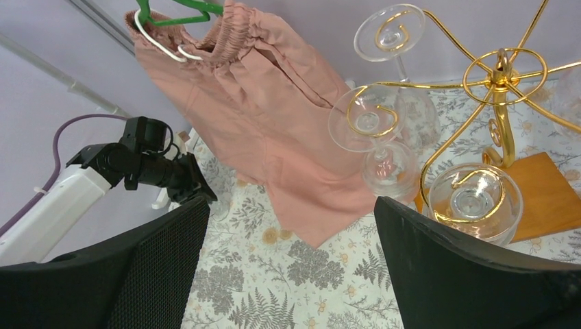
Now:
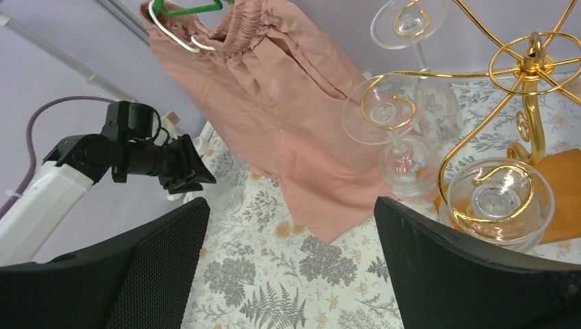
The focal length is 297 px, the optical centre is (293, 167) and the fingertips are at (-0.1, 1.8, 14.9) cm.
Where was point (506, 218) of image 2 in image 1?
[482, 219]
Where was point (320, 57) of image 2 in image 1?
[306, 68]
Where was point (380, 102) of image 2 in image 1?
[364, 111]
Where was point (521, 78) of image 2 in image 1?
[492, 89]
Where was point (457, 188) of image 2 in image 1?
[437, 191]
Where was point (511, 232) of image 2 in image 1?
[486, 231]
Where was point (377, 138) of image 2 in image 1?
[362, 145]
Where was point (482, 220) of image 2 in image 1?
[460, 220]
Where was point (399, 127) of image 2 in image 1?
[383, 135]
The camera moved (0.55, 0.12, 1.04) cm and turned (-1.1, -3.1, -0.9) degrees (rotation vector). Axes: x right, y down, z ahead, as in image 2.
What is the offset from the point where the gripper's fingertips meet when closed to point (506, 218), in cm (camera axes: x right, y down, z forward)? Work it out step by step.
Same point in image 1: (482, 219)
Lens distortion: small
Corrected for the turn = (482, 219) rotated by (1.1, 3.1, 0.9) degrees = (504, 218)
Shift in x = 504 − 506 = -2 px, too small to triangulate
Depth by eye ≈ 17.7 cm
Right of the camera ≈ 12.9 cm
Down from the camera ≈ 3.1 cm
Offset = (right, down, depth) − fingertips = (12.9, 3.1, 17.7) − (-0.1, 1.8, 14.9) = (13.0, 1.3, 2.8) cm
If I closed now, would that point be between the fingertips? no
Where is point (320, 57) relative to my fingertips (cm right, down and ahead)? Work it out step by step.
Same point in image 1: (306, 68)
Lens distortion: small
Corrected for the turn = (306, 68) rotated by (1.1, 3.1, 0.9) degrees = (324, 62)
Shift in y = 62 − 57 = 5 px, too small to triangulate
Depth by eye ≈ 32.2 cm
Right of the camera ≈ 2.9 cm
Down from the camera ≈ -12.1 cm
Offset = (right, down, depth) − fingertips = (2.9, -12.1, 32.2) − (-0.1, 1.8, 14.9) = (3.0, -13.9, 17.3) cm
If I closed now, would that point be between the fingertips? no
